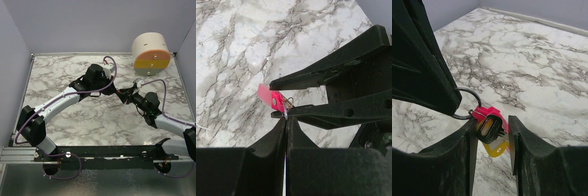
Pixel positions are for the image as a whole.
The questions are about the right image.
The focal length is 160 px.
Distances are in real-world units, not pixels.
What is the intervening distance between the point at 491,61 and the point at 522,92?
156mm

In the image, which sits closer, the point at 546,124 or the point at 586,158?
the point at 586,158

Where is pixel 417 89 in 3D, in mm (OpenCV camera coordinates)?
(-50, -6, 114)

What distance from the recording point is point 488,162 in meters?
0.295

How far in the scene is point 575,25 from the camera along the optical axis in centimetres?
51.5

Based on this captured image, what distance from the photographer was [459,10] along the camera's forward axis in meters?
0.767

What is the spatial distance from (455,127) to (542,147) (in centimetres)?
30.8

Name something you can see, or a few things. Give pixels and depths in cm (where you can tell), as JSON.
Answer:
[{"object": "marble tabletop", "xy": [553, 73], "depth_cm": 40.1}, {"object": "yellow-headed key", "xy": [491, 150], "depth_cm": 14.5}, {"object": "thin metal keyring", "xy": [468, 90]}]

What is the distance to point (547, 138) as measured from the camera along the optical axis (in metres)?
0.299

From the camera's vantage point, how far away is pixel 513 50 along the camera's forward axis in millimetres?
496

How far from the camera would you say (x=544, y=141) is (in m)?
0.085

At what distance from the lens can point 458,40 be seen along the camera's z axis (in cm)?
60.4

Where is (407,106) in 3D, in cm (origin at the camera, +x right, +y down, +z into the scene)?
(-21.8, 2.2, 43.5)

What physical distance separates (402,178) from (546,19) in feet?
2.197

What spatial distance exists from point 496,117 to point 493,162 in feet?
0.618

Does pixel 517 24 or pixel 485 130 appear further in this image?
pixel 517 24

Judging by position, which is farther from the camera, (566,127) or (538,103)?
(538,103)

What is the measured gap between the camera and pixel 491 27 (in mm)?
619
